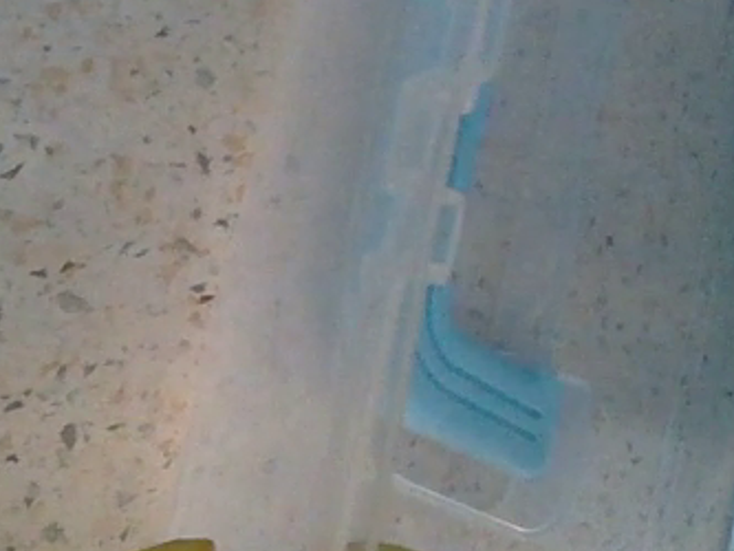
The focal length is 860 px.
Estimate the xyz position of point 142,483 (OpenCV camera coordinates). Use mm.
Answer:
(-34, 31, 126)

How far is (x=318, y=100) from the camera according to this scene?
0.468 feet

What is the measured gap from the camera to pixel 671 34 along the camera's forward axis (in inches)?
8.09

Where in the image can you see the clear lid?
(446, 188)

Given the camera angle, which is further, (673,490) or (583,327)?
(673,490)

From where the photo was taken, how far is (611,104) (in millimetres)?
193

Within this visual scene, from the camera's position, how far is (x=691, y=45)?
21.1 cm

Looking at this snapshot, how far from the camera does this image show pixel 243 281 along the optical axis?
13.5cm

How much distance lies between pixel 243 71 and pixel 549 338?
8.8cm

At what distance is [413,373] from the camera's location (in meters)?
0.148

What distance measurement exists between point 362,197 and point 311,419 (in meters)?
0.039

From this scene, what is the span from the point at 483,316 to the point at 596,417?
0.142 ft

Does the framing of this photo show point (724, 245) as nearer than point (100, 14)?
No

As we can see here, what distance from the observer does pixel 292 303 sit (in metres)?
0.141

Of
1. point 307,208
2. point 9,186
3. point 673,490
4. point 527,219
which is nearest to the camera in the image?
point 9,186

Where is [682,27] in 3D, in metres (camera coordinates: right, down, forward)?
(0.073, -0.058, 0.208)

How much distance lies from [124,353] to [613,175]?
4.67 inches

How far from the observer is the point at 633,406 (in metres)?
0.203
